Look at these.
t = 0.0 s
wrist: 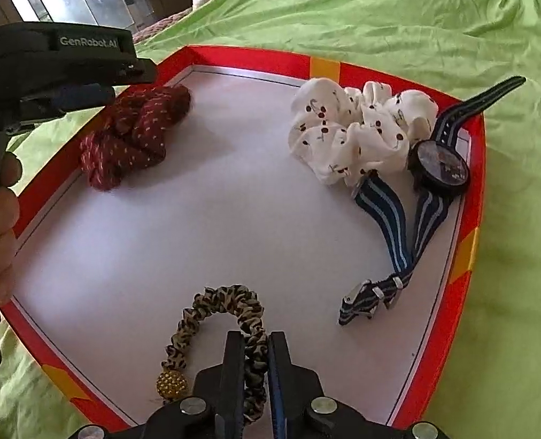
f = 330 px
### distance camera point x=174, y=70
about 10.9 inches

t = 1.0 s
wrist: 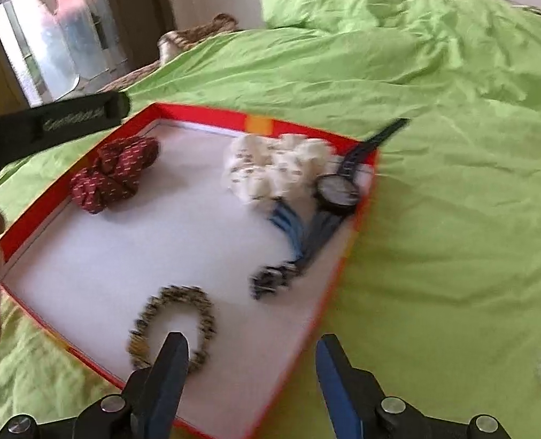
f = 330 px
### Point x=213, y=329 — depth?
about 7.2 inches

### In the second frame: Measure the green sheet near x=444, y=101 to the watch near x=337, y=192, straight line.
about 11.6 inches

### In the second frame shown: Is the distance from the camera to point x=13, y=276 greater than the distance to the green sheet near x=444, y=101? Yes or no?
no

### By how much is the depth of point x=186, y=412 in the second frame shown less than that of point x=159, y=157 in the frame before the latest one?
2.2 inches

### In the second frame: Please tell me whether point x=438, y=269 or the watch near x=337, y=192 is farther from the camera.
the watch near x=337, y=192

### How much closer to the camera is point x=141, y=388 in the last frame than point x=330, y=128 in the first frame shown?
3.7 inches

